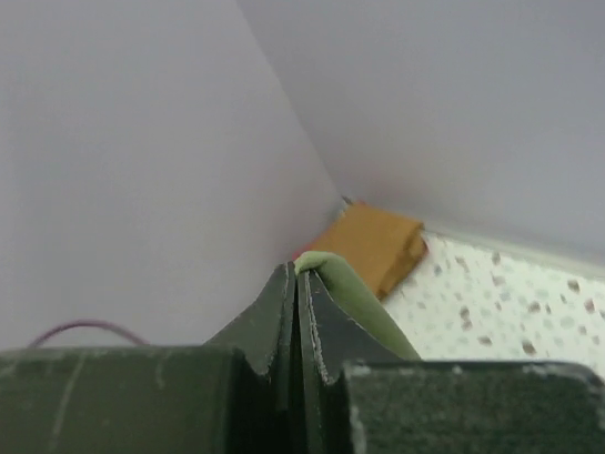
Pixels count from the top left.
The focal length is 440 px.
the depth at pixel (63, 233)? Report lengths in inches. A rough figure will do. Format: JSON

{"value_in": 27}

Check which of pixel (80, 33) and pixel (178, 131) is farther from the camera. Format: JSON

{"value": "pixel (178, 131)"}

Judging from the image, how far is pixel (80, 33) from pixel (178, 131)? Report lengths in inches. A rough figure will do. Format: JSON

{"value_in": 8}

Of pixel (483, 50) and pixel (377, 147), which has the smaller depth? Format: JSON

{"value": "pixel (483, 50)"}

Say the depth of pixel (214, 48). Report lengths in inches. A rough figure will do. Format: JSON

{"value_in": 30}

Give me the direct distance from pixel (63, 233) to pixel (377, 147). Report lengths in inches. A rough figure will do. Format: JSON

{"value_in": 22}

